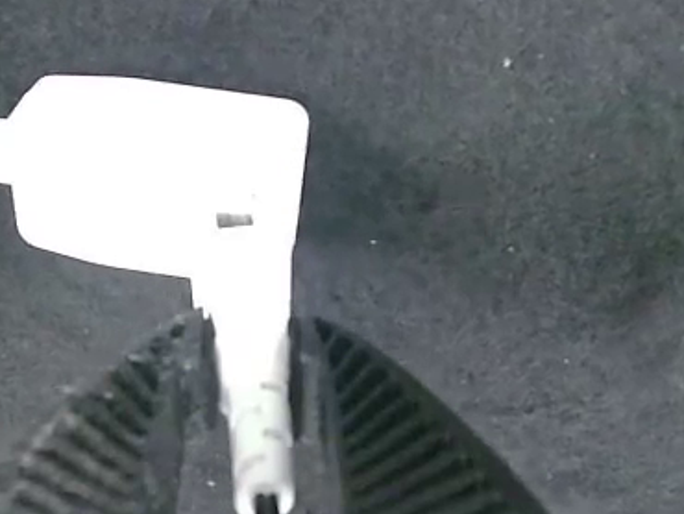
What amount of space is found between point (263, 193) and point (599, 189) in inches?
2.45

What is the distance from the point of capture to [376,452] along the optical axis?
10.3 cm

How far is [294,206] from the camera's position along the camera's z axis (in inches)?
5.66

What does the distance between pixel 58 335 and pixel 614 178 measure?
0.388 feet

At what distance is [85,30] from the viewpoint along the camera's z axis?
5.55 inches

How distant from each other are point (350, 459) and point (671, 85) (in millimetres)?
85

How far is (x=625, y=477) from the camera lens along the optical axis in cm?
19.7

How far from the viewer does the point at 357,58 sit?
0.142 meters

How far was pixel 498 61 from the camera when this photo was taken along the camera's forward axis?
0.462 feet

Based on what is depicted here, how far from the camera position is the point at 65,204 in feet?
0.473

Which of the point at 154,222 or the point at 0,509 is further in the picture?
the point at 154,222

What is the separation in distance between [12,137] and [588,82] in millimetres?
98

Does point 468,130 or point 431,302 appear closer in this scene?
point 468,130

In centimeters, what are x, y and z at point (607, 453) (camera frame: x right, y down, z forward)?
(5.9, 4.4, 19.2)

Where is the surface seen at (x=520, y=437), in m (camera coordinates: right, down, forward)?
(0.040, 0.040, 0.191)

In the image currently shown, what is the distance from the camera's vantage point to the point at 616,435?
0.621 ft

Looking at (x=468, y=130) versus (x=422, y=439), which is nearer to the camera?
(x=422, y=439)
